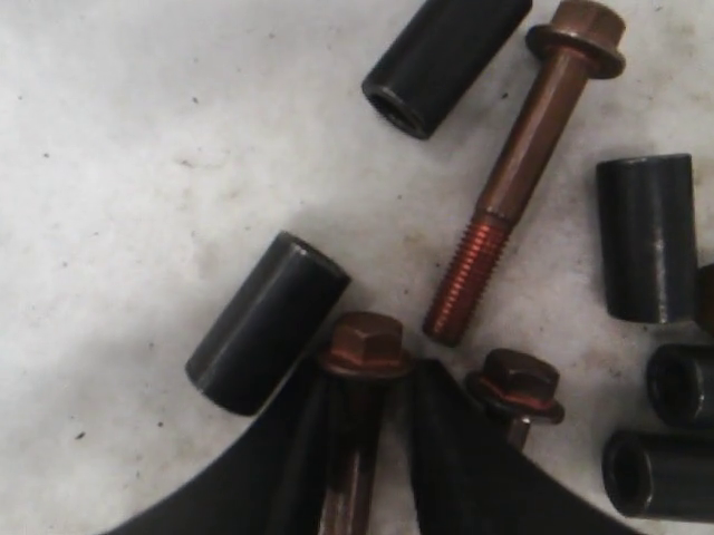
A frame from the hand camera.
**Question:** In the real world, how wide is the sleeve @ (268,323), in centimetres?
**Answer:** That'd be about 1.6cm.

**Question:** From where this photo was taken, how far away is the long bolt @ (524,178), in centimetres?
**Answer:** The camera is 10.9cm from the long bolt @ (524,178).

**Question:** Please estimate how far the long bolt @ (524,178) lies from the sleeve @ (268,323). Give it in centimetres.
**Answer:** ~5.7cm

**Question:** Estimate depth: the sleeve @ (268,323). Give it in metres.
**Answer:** It's roughly 0.100m from the lens.

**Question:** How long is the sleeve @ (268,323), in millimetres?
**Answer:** My estimate is 33mm.

